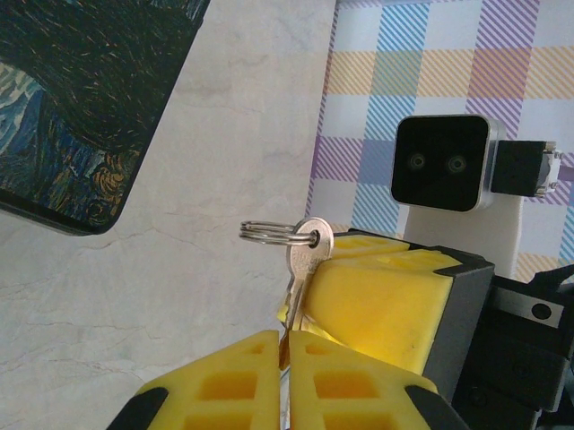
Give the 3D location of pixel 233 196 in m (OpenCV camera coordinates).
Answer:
(-0.056, -0.023, 0.408)

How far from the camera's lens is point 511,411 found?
121 millimetres

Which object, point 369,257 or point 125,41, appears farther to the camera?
point 125,41

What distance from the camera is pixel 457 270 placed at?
0.342ft

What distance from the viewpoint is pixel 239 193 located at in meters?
0.418

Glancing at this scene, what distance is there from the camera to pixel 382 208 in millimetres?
689

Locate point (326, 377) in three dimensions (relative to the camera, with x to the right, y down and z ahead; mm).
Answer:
(9, 32, 70)

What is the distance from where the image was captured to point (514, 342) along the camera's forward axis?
130mm

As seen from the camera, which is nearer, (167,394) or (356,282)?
(167,394)

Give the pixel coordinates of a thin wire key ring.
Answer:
(267, 232)

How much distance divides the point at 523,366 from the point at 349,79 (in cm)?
67.8

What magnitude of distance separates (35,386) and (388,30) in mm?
758

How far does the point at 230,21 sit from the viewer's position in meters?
0.348

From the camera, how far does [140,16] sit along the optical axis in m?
0.143

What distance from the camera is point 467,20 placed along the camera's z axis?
638 mm

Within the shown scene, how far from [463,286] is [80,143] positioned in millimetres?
137

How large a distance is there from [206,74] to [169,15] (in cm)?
17.6
